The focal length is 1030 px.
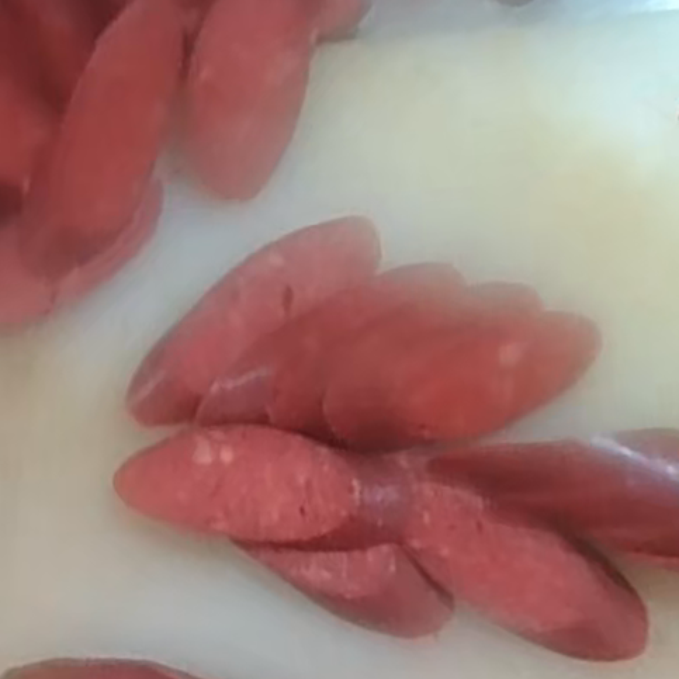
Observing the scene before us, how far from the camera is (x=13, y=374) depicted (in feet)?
1.170

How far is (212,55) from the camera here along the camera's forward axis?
1.187 ft

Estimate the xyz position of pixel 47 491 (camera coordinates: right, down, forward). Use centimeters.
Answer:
(-9.7, 5.1, 34.5)

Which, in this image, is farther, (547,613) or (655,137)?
(655,137)

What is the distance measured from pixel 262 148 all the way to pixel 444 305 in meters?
0.091

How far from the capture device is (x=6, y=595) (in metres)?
0.335

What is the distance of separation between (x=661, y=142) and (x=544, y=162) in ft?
0.140

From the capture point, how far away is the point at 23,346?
0.359m

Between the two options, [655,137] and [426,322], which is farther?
[655,137]

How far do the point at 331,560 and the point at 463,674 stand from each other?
0.056m

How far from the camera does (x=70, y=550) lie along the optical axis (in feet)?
1.111

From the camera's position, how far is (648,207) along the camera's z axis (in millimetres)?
371

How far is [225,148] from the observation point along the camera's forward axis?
1.208ft

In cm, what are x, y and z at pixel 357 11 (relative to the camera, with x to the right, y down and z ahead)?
(0.7, -12.8, 39.8)

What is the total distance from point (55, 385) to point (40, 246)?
48 millimetres

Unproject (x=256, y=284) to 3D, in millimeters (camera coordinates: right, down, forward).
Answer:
(-28, -19, 352)

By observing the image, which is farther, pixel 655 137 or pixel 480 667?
pixel 655 137

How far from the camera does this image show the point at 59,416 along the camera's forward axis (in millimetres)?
353

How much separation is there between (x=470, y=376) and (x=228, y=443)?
0.266 ft

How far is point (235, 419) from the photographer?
0.336 meters

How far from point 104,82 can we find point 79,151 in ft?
0.079
